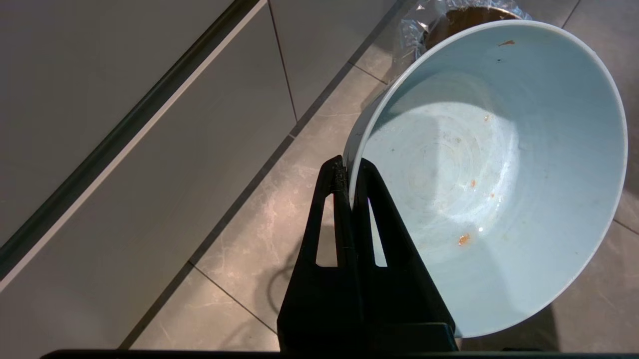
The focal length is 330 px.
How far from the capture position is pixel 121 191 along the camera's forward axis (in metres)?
0.32

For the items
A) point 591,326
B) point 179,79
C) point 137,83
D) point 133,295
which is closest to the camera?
point 137,83

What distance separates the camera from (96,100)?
242 millimetres

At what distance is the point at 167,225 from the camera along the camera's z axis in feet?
1.44

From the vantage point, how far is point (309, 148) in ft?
2.40

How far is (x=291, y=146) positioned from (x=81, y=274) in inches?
18.58

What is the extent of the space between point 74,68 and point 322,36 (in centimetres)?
37.2

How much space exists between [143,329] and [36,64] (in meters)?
0.60

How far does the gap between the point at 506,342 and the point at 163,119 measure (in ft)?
2.31

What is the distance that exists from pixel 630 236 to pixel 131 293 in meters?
0.94

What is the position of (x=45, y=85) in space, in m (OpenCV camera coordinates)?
(-0.174, -0.064, 0.206)

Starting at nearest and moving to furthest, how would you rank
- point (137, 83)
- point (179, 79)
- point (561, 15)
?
point (137, 83) → point (179, 79) → point (561, 15)

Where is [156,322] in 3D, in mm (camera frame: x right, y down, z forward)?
(-321, 273, 643)

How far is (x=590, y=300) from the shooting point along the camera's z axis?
63.4 centimetres

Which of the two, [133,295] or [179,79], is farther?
[133,295]

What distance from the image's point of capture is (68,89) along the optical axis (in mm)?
220

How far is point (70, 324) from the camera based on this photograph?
37.4cm

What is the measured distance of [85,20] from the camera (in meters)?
0.20

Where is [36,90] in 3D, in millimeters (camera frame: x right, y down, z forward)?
(-178, -60, 204)

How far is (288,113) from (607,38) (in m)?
0.82

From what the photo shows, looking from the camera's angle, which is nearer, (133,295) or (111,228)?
(111,228)

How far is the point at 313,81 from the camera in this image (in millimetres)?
593

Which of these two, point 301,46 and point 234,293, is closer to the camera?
point 301,46
